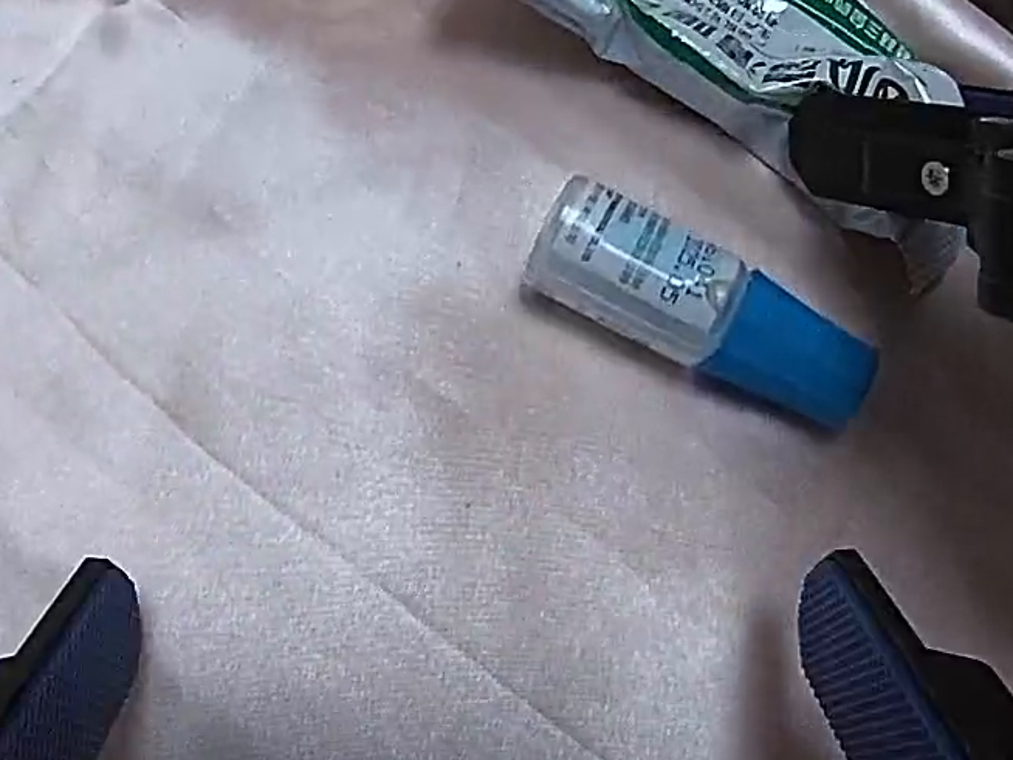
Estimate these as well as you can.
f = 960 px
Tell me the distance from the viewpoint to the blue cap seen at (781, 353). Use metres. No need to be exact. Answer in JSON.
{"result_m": 0.14}
